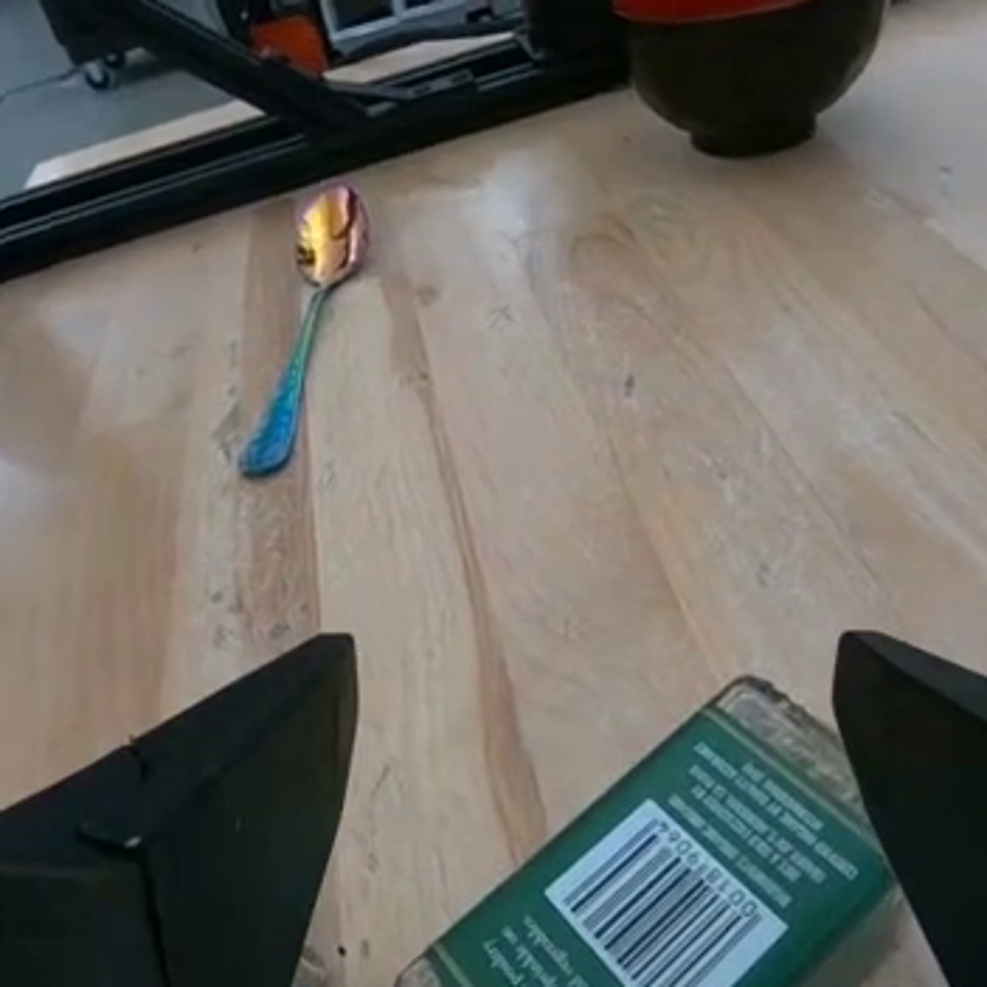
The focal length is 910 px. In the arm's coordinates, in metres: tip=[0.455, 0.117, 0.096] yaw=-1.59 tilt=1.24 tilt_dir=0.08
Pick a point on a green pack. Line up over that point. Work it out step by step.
Green pack: at (684, 861)
Spot straight below the gripper: (658, 866)
Error right in the picture ~ 0.004 m
Error up in the picture ~ 0.001 m
Picture right, in the arm's axes = (cos(yaw), sin(yaw)) = (cos(-1.59), sin(-1.59)) = (-0.019, -1.000)
Picture up, in the arm's axes = (-sin(yaw), cos(yaw)) = (1.000, -0.019)
Move = error right * picture right + error up * picture up = 0.004 * (-0.019, -1.000) + 0.001 * (1.000, -0.019) = (0.001, -0.004) m
Target = tip + move = (0.455, 0.117) + (0.001, -0.004) = (0.456, 0.113) m
Distance to move = sqrt(0.001**2 + (-0.004)**2) = 0.004 m
Already lined up (within 0.02 m)? 0.004 < 0.02, so yes
